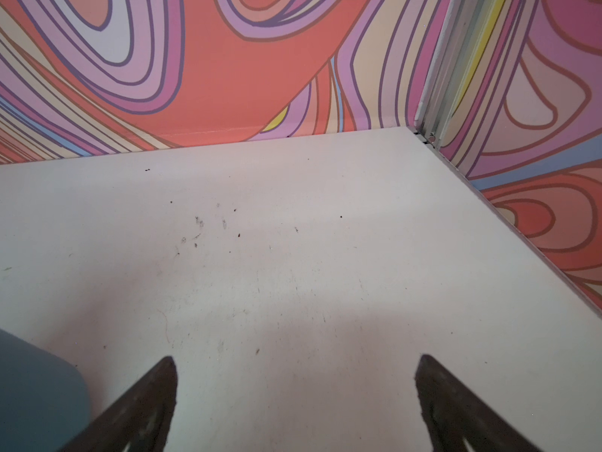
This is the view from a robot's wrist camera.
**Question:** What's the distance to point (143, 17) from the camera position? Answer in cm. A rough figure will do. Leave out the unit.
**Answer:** 30

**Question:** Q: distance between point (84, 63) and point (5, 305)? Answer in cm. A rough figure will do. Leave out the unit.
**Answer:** 29

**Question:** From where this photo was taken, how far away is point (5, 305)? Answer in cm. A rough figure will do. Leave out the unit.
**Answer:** 20

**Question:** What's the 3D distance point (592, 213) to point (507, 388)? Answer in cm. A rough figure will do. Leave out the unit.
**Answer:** 18

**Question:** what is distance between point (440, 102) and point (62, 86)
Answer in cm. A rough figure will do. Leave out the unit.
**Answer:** 53

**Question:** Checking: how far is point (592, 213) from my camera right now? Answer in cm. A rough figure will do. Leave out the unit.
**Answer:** 23

